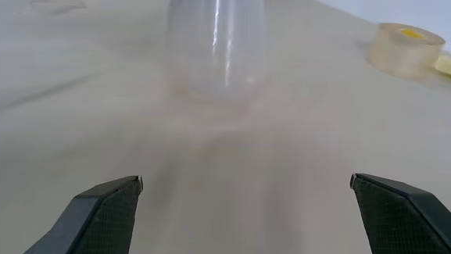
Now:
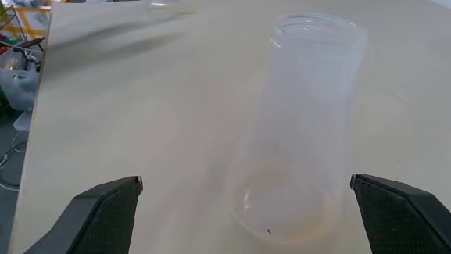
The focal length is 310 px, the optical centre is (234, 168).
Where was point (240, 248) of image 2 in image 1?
out of view
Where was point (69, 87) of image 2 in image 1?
out of view
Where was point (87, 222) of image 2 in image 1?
on the gripper
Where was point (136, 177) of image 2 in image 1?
on the gripper
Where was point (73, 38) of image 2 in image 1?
out of view
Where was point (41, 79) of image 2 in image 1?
out of view
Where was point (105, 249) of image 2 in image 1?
on the gripper
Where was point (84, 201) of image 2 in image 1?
on the gripper
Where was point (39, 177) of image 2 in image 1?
out of view
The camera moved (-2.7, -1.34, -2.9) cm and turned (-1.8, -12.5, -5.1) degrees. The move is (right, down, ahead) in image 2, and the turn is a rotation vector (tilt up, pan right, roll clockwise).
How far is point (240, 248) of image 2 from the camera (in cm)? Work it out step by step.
Same point in image 1: out of view, so can't triangulate
Depth by eye ≈ 19.9 cm
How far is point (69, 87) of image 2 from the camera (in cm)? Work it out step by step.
Same point in image 1: out of view, so can't triangulate
Depth by eye ≈ 35.5 cm
